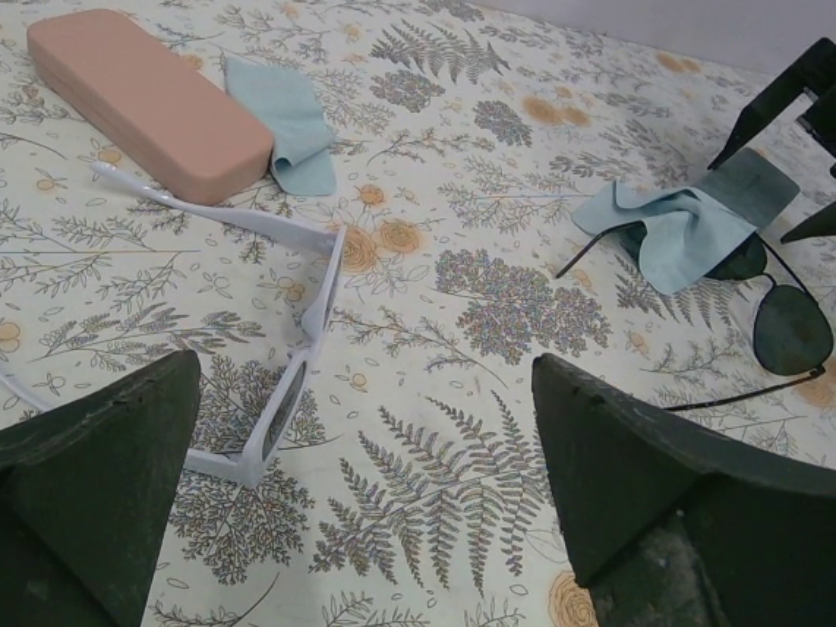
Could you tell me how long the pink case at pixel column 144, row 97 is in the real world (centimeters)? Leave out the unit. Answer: 16.7
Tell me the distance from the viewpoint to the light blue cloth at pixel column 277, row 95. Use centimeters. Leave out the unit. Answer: 42.8
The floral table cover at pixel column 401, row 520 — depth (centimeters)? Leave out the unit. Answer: 27.5
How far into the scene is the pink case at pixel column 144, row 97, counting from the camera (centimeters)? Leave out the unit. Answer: 34.6
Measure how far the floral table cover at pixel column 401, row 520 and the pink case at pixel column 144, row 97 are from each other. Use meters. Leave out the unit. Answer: 0.284
